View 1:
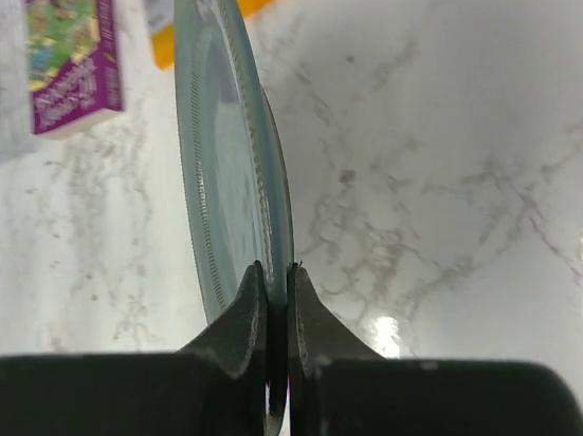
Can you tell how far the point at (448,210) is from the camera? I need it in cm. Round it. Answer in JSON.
{"answer_cm": 26}

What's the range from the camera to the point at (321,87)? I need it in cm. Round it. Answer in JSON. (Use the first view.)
{"answer_cm": 30}

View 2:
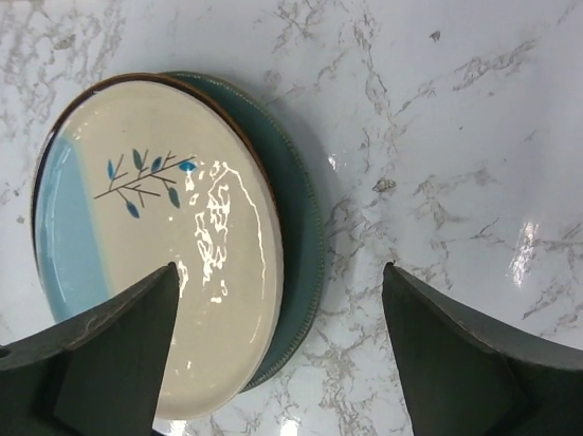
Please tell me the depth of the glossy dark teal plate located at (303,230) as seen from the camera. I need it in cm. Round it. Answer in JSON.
{"answer_cm": 24}

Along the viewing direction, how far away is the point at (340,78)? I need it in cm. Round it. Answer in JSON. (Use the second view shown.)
{"answer_cm": 24}

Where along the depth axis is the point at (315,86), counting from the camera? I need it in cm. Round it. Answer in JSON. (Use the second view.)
{"answer_cm": 25}

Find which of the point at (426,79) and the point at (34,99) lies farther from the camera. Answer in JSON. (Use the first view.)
{"answer": "point at (34,99)"}

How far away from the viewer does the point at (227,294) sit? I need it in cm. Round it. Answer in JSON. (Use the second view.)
{"answer_cm": 23}

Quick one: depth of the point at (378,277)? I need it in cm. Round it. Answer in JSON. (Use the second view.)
{"answer_cm": 24}

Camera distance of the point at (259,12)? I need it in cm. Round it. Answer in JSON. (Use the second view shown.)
{"answer_cm": 26}

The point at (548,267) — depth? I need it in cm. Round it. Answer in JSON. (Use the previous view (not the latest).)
{"answer_cm": 23}

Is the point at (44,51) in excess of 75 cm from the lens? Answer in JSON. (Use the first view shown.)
{"answer": false}

